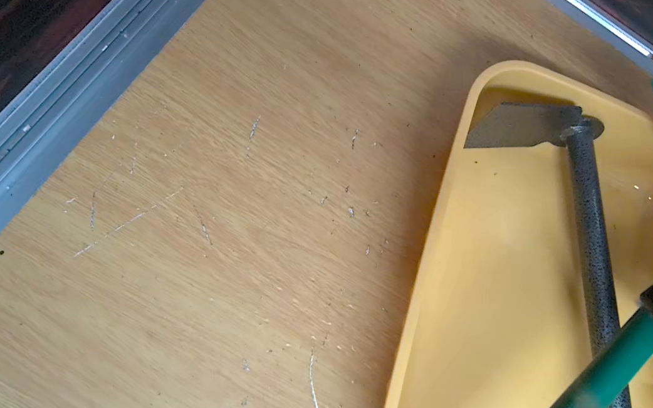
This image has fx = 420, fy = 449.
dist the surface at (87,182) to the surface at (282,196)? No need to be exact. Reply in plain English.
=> My estimate is 144mm.
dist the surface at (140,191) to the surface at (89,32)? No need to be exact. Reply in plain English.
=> My estimate is 167mm.
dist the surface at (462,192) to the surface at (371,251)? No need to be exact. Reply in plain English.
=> My estimate is 97mm.
